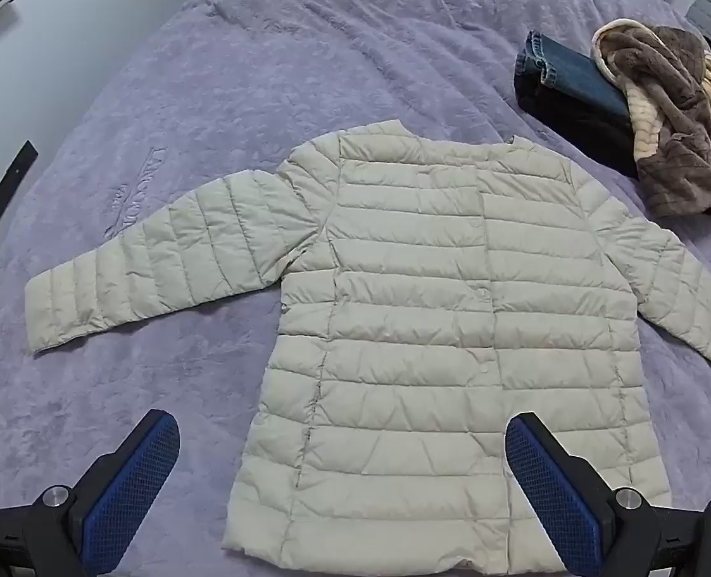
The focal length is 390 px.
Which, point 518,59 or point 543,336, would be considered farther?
point 518,59

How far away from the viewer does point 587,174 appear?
0.45 m

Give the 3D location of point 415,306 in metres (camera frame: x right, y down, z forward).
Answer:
(0.058, 0.017, 0.371)

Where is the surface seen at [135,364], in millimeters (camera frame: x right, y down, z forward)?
(-237, 81, 366)

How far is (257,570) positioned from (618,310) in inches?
16.70

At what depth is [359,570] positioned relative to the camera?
8.56 inches

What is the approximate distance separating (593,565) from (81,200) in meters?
0.67

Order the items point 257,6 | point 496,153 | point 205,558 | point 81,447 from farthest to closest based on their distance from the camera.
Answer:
point 257,6 → point 496,153 → point 81,447 → point 205,558

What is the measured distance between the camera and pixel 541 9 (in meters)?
0.68

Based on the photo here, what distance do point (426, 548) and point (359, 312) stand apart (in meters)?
0.22

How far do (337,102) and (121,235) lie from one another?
1.266 ft

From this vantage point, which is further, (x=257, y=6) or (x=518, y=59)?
(x=257, y=6)

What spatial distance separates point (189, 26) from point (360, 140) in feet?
2.35

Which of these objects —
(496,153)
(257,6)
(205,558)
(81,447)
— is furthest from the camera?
(257,6)

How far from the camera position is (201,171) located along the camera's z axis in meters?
0.50

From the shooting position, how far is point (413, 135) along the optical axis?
487mm

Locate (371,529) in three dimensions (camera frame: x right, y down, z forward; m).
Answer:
(0.013, 0.170, 0.237)

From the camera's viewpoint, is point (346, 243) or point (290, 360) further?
point (346, 243)

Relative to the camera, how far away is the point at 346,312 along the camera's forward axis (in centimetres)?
37.1

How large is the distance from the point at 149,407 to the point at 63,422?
0.406 feet

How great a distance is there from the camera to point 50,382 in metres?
0.35

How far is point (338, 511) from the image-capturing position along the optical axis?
252mm

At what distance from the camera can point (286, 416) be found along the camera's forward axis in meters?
0.32
